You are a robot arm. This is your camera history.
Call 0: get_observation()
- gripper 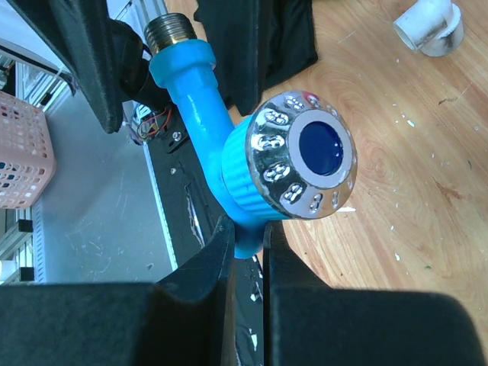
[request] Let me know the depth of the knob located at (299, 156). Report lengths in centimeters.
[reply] The knob located at (299, 156) sits about 8.7 cm away.
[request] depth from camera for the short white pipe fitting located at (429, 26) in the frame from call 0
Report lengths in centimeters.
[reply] The camera is 25.7 cm from the short white pipe fitting located at (429, 26) in the frame from call 0.
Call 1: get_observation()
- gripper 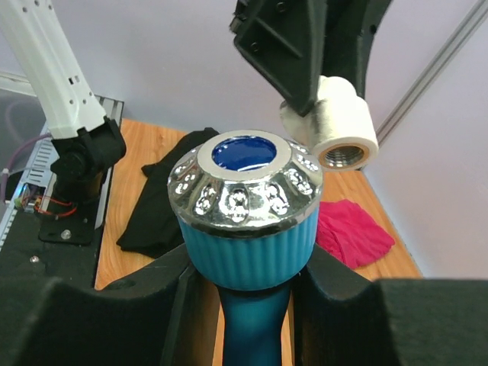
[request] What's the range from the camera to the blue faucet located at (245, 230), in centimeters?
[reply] I'd say 6.8 cm.
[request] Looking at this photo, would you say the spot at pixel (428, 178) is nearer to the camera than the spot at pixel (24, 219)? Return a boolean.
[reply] false
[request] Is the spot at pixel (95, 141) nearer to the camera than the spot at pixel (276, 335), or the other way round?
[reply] Closer: the spot at pixel (276, 335)
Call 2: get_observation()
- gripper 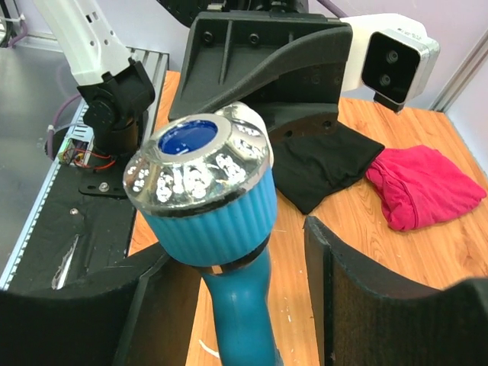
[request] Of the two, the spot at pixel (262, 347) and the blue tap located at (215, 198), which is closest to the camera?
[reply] The blue tap located at (215, 198) is in front.
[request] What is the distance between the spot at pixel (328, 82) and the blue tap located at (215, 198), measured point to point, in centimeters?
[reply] It's about 18.6 cm.
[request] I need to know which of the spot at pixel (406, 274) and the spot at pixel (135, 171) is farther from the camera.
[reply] It's the spot at pixel (406, 274).
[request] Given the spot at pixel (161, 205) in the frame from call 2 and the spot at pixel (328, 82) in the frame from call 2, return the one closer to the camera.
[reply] The spot at pixel (161, 205) in the frame from call 2, by the look of it.
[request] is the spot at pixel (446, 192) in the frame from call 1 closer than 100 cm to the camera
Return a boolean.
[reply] true
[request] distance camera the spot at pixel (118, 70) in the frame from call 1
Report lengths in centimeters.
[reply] Somewhere near 73.9 cm.
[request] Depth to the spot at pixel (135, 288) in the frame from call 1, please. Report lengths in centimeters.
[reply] Approximately 7.2 cm.
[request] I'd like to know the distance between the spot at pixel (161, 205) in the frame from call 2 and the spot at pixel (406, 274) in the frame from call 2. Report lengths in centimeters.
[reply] I'd say 51.6 cm.
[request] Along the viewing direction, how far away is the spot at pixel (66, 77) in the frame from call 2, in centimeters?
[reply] Somewhere near 63.6 cm.
